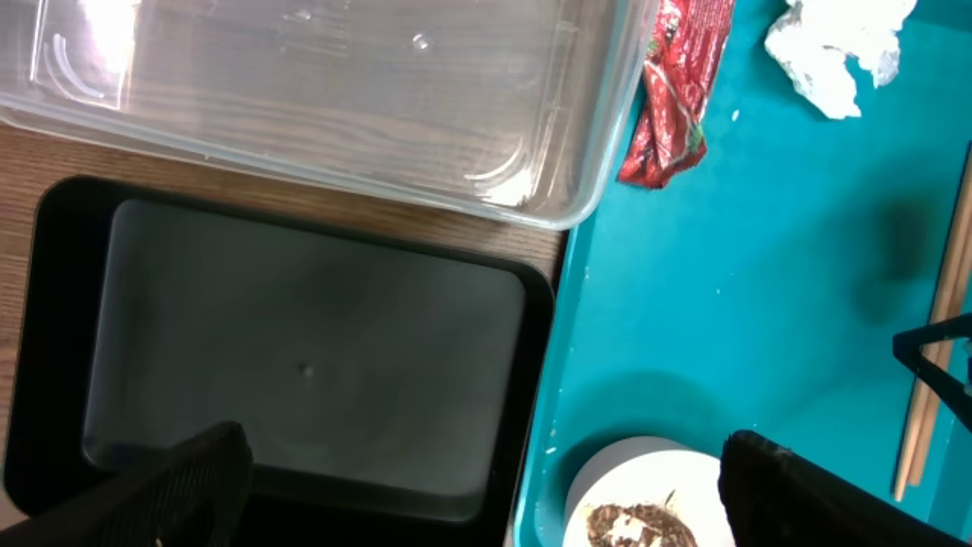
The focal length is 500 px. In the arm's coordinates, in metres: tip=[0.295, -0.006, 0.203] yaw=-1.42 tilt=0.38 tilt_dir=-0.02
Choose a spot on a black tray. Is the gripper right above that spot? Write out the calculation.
Black tray: at (345, 339)
Where the gripper would land: (461, 302)
Offset right in the picture ≈ -0.072 m
Offset up in the picture ≈ -0.023 m
Picture right, in the arm's axes = (cos(yaw), sin(yaw)) = (cos(-1.42), sin(-1.42)) = (0.150, -0.989)
Picture up, in the arm's axes = (-sin(yaw), cos(yaw)) = (0.989, 0.150)
Move = offset right × picture right + offset up × picture up = -0.072 × (0.150, -0.989) + (-0.023) × (0.989, 0.150) = (-0.034, 0.068) m
Target = tip + move = (0.295, -0.006) + (-0.034, 0.068) = (0.261, 0.062) m
Distance to move = √((-0.034)² + 0.068²) = 0.076 m
Lined up (within 0.02 m)? 0.076 ≥ 0.02, so no
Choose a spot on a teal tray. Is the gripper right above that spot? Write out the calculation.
Teal tray: at (751, 274)
Where the gripper would land: (461, 302)
Offset right in the picture ≈ 0.183 m
Offset up in the picture ≈ 0.019 m
Picture right, in the arm's axes = (cos(yaw), sin(yaw)) = (cos(-1.42), sin(-1.42)) = (0.150, -0.989)
Picture up, in the arm's axes = (-sin(yaw), cos(yaw)) = (0.989, 0.150)
Move = offset right × picture right + offset up × picture up = 0.183 × (0.150, -0.989) + 0.019 × (0.989, 0.150) = (0.046, -0.178) m
Target = tip + move = (0.295, -0.006) + (0.046, -0.178) = (0.341, -0.184) m
Distance to move = √(0.046² + (-0.178)²) = 0.184 m
Lined up (within 0.02 m)? 0.184 ≥ 0.02, so no
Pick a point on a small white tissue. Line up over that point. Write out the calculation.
Small white tissue: at (828, 29)
Where the gripper would land: (461, 302)
Offset right in the picture ≈ 0.200 m
Offset up in the picture ≈ 0.157 m
Picture right, in the arm's axes = (cos(yaw), sin(yaw)) = (cos(-1.42), sin(-1.42)) = (0.150, -0.989)
Picture up, in the arm's axes = (-sin(yaw), cos(yaw)) = (0.989, 0.150)
Move = offset right × picture right + offset up × picture up = 0.200 × (0.150, -0.989) + 0.157 × (0.989, 0.150) = (0.185, -0.174) m
Target = tip + move = (0.295, -0.006) + (0.185, -0.174) = (0.480, -0.180) m
Distance to move = √(0.185² + (-0.174)²) = 0.254 m
Already lined up (within 0.02 m)? 0.254 ≥ 0.02, so no
